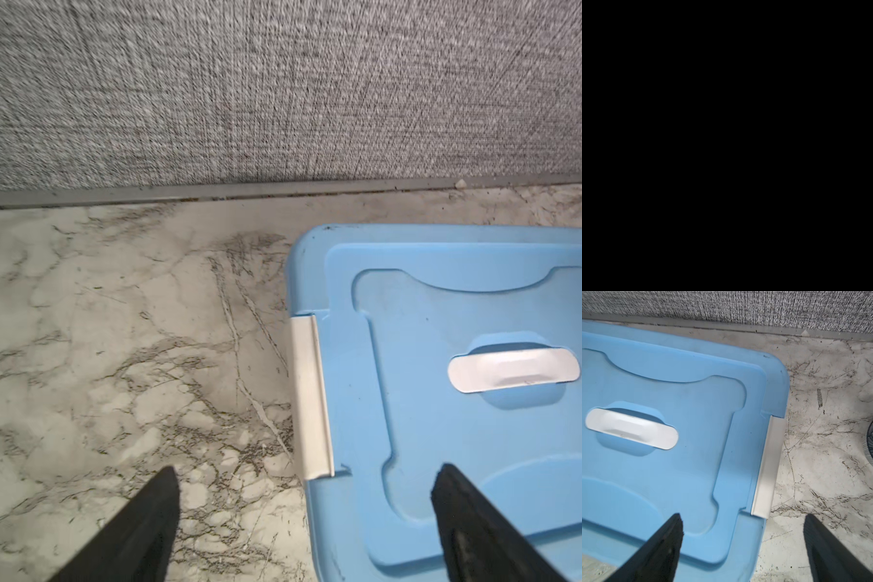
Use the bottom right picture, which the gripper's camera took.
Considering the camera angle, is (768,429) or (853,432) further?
(853,432)

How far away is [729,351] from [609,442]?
0.546 ft

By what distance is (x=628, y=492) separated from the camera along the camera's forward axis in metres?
0.18

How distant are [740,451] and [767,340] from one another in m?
0.34

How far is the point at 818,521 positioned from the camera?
8.1 cm

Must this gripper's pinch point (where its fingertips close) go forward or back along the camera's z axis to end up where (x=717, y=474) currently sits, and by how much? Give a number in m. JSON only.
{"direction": "forward", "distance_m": 0.075}

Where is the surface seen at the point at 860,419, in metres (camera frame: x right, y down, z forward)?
(0.283, -0.035, 0.317)

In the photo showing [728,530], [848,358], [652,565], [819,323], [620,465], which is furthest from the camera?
[819,323]

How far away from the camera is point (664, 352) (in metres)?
0.21

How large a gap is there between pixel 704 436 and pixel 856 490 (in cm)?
31.3

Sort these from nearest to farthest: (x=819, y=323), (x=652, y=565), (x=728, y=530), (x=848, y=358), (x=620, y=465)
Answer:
(x=652, y=565)
(x=728, y=530)
(x=620, y=465)
(x=848, y=358)
(x=819, y=323)

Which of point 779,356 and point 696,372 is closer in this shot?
point 696,372

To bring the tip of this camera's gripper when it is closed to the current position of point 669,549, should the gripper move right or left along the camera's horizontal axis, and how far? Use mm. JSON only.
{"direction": "left", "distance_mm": 36}

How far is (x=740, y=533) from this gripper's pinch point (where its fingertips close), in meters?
0.07

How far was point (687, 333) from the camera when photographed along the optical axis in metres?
0.43

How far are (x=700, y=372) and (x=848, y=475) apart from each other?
0.33 metres

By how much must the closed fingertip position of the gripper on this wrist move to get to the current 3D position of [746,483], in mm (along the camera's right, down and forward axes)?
(11, -4, 69)

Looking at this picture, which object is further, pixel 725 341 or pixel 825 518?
pixel 725 341

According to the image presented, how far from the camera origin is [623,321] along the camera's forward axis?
1.604ft

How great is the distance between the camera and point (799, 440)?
0.33 metres

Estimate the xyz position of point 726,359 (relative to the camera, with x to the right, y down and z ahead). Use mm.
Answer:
(0, -85, 190)

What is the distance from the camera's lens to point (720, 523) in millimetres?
161

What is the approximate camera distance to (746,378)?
0.603 ft

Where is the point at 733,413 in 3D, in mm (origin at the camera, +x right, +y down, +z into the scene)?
(7, -24, 180)

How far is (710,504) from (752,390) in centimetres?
12.0

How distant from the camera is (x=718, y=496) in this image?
166 millimetres

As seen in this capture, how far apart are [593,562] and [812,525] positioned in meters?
0.45
